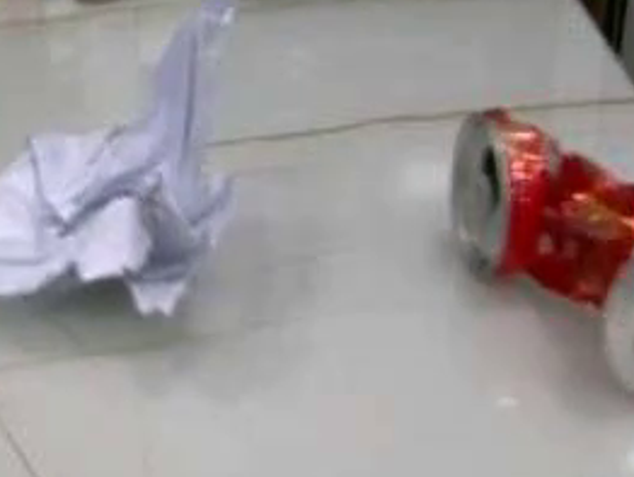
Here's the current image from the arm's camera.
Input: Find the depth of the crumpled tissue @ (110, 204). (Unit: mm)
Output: The crumpled tissue @ (110, 204) sits about 344 millimetres away.
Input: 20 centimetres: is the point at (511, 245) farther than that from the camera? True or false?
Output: true
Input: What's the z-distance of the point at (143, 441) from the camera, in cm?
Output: About 28.8 centimetres.
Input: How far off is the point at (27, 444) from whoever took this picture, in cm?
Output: Maybe 28.6 centimetres.
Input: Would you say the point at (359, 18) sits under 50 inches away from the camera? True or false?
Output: true
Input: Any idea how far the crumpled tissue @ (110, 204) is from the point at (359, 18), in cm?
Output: Around 31.9 centimetres.
